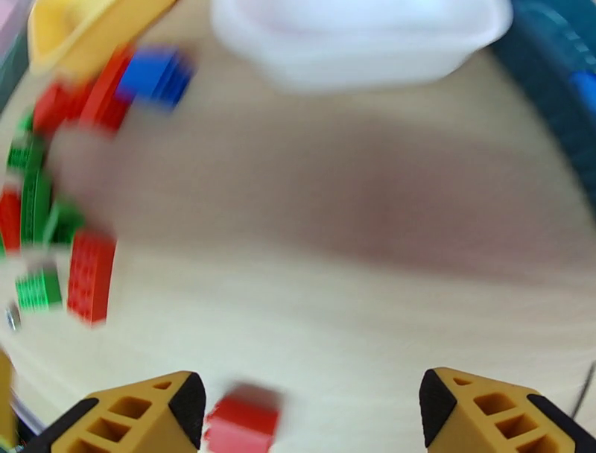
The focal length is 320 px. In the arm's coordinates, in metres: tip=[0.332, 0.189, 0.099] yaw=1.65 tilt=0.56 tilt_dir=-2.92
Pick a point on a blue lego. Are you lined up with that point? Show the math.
Blue lego: pixel (158, 76)
Where the gripper would land: (325, 328)
Offset right in the picture ≈ -0.104 m
Offset up in the picture ≈ 0.158 m
Picture right, in the arm's axes = (cos(yaw), sin(yaw)) = (cos(1.65), sin(1.65)) = (-0.079, 0.997)
Picture up, in the arm's axes = (-sin(yaw), cos(yaw)) = (-0.997, -0.079)
Move = offset right × picture right + offset up × picture up = -0.104 × (-0.079, 0.997) + 0.158 × (-0.997, -0.079) = (-0.149, -0.116) m
Goal = tip + move = (0.332, 0.189) + (-0.149, -0.116) = (0.183, 0.073) m
Length of the move = √((-0.149)² + (-0.116)²) = 0.189 m
Lined up (within 0.02 m)? 0.189 ≥ 0.02, so no
